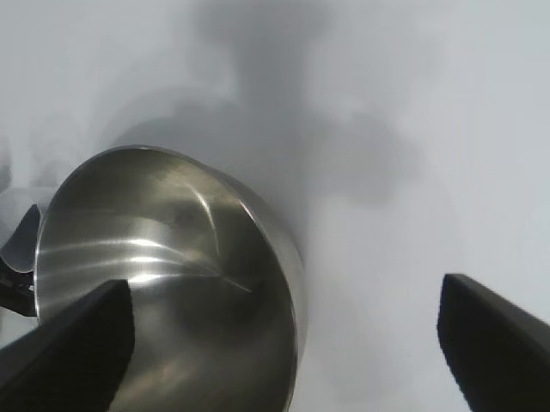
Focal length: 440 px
- Camera-to-bowl near column 173, row 284 range, in centimeters?
- 33.7 cm from the camera.
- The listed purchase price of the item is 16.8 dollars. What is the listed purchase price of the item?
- 16.8 dollars
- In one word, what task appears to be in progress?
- Grasping
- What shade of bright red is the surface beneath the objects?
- It is not red; it is whitish-grey.
- Estimate depth: the point at column 317, row 247. (Unit: centimeters)
- Estimated at 30.0 cm.
- Given the point at column 195, row 141 and the point at column 419, row 382, return the one closer to the camera.
- The nearer one is the point at column 419, row 382.
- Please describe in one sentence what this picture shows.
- A shiny metal container lies on a pale surface marked by soft shadows, with dark, blurred gripper fingers visible at the lower left and lower right.
